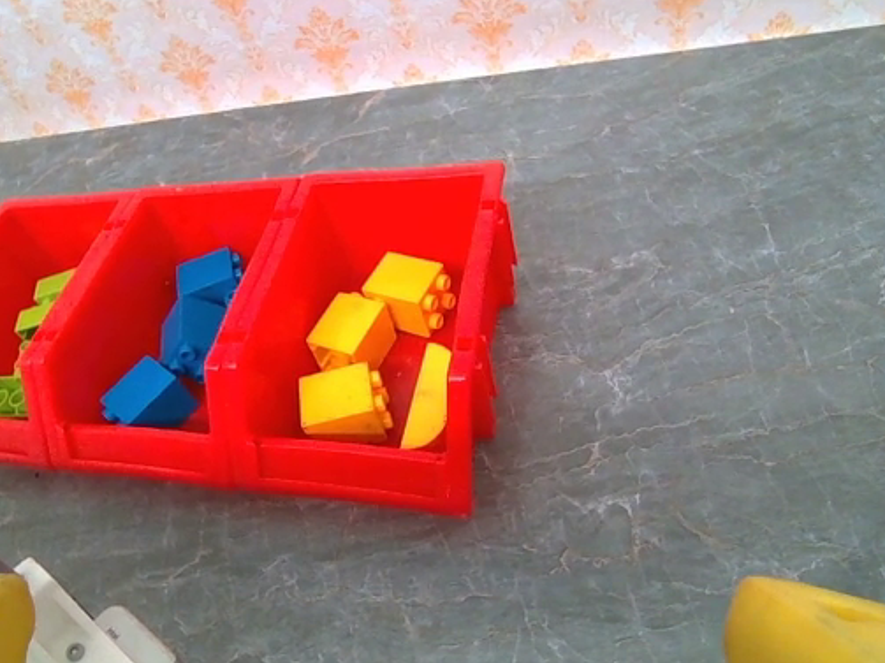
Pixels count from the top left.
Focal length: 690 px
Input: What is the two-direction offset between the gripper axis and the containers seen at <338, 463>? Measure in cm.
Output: Go 2 cm to the left and 12 cm down.
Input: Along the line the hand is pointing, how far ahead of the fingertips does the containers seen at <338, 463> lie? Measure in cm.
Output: 20 cm along the approach axis.
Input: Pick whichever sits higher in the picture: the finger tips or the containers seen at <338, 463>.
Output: The containers seen at <338, 463> is higher in the picture.
